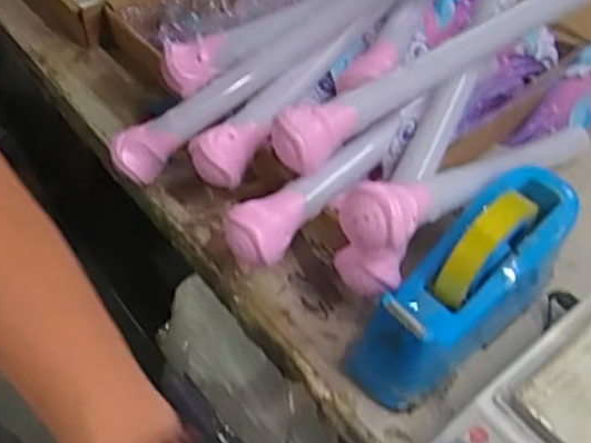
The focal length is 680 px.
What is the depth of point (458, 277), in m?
0.486
